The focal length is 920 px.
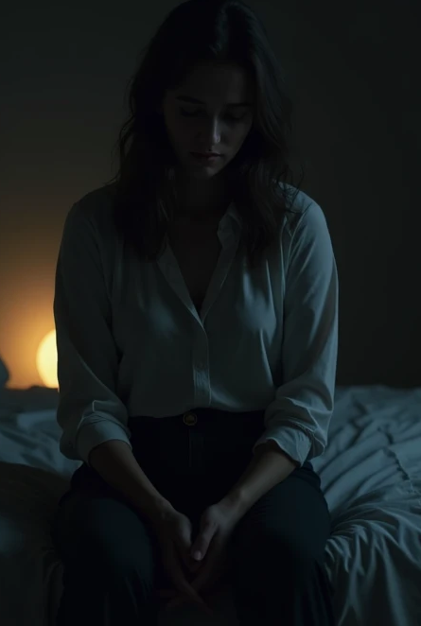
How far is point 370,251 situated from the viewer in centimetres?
343

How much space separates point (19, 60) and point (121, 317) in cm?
215

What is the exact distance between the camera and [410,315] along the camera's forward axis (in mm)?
3472

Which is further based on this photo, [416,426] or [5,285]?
[5,285]

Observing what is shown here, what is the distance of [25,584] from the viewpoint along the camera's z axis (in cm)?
123

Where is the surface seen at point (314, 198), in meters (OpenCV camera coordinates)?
(0.39, -0.43, 3.44)

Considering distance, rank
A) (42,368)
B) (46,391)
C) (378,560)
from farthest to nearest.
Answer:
(42,368), (46,391), (378,560)

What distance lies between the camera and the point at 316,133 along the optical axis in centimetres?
339

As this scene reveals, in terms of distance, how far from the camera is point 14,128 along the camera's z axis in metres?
3.33

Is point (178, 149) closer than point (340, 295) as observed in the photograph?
Yes

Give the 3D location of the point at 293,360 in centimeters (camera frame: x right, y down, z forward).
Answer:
(13, 8, 145)

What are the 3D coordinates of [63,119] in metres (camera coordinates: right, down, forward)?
(-0.54, -0.71, 3.34)

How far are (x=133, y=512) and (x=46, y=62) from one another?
2.42 metres

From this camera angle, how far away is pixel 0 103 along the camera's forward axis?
131 inches

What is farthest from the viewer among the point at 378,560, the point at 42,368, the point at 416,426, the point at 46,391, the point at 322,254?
the point at 42,368

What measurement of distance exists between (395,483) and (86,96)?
86.9 inches

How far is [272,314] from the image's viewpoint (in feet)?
4.76

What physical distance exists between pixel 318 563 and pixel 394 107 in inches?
100

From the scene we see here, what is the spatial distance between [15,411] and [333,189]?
1583mm

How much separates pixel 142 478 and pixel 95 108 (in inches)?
90.8

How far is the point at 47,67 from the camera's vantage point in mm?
3315

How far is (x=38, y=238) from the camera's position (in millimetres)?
3369
